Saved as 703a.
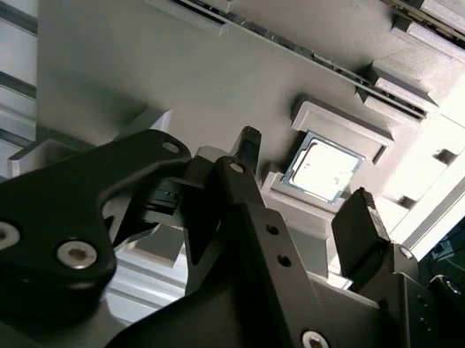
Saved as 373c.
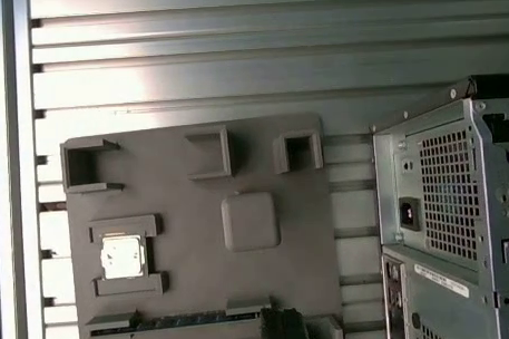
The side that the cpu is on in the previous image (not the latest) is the right.
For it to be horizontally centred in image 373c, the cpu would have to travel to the right.
